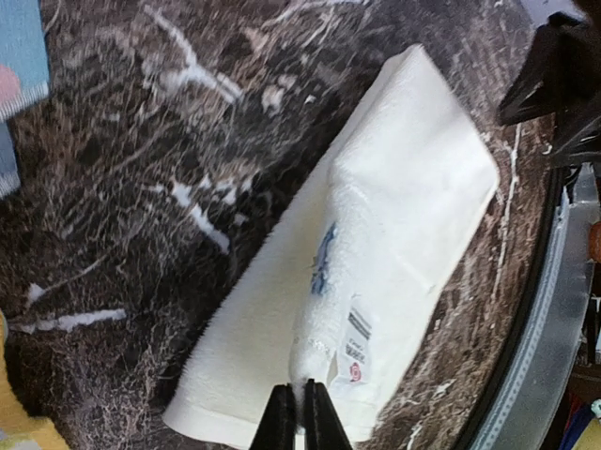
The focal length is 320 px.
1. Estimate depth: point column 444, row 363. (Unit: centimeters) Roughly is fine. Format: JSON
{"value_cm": 23}
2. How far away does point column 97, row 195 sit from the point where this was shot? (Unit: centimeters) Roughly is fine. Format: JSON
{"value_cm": 12}
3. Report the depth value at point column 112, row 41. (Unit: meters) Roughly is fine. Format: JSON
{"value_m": 0.12}
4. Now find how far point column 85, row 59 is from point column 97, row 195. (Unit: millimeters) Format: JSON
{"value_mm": 63}
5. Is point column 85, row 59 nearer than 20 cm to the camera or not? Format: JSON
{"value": true}
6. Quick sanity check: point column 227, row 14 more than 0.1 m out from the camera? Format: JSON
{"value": true}
